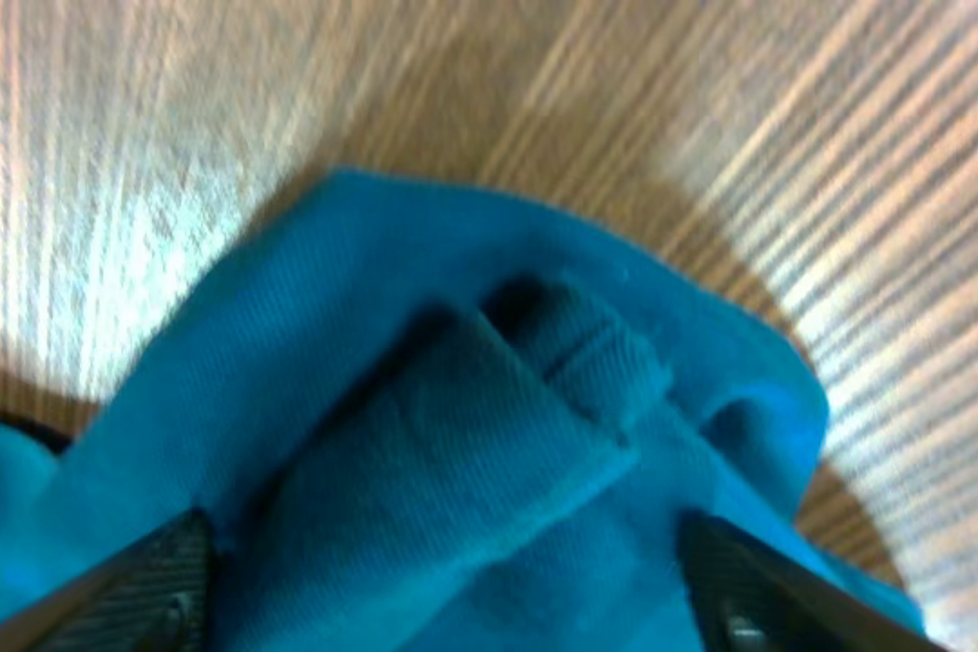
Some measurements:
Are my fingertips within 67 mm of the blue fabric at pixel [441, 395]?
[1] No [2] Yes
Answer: [2] Yes
